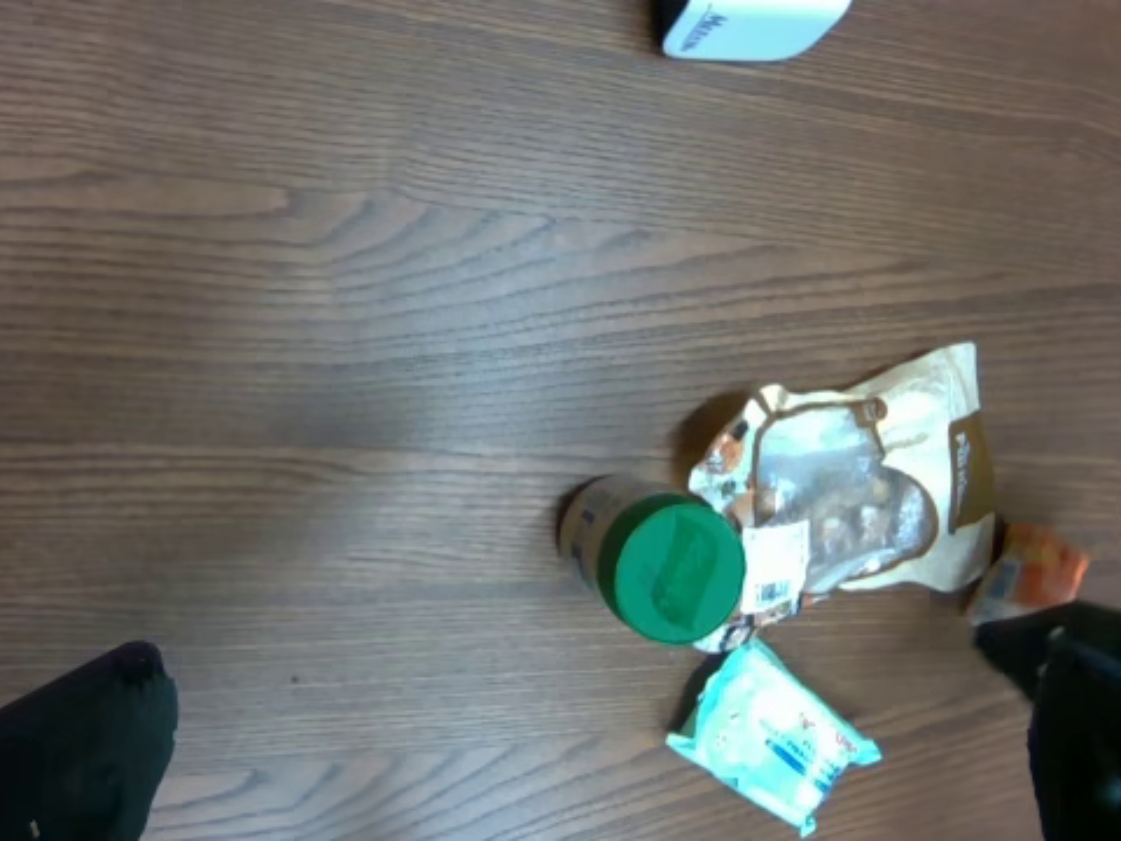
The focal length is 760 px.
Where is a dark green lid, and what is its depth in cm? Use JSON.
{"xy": [673, 568], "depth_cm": 33.8}
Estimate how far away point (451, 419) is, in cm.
38.8
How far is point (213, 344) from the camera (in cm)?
35.2
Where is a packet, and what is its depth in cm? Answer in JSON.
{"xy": [767, 737], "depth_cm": 43.5}
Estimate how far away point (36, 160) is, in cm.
32.5
